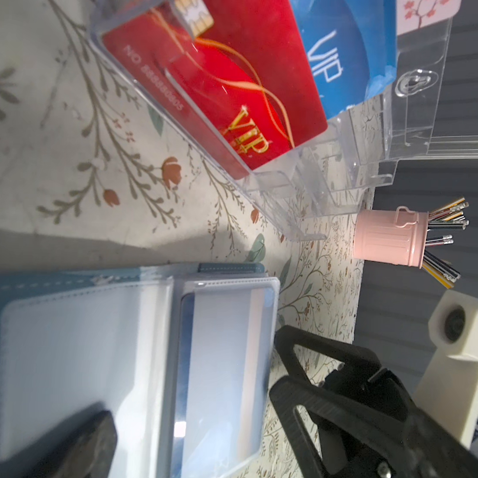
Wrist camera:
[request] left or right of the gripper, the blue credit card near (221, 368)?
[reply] left
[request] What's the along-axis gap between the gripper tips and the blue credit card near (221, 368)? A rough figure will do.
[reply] 4 centimeters
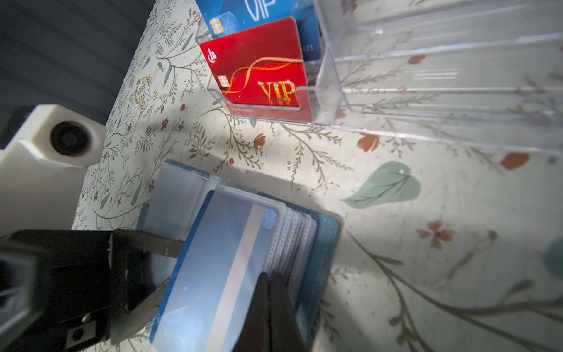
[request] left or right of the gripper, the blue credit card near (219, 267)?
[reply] left
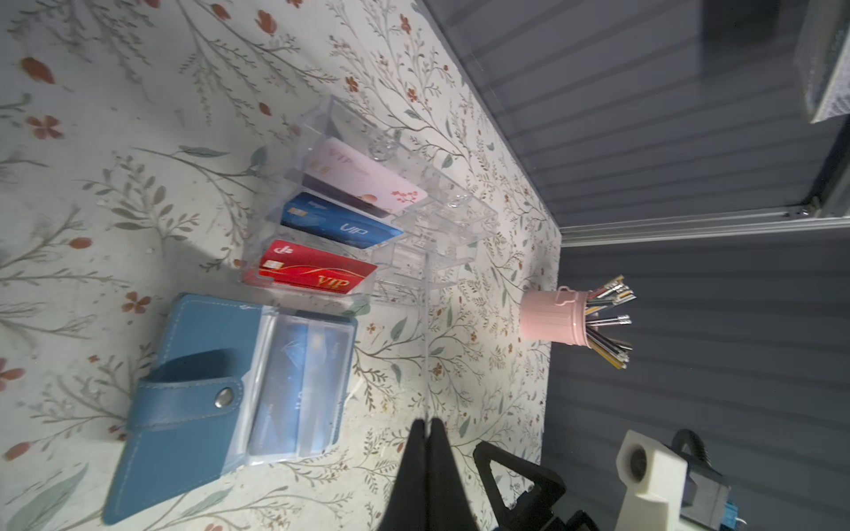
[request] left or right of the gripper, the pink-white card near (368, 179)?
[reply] left
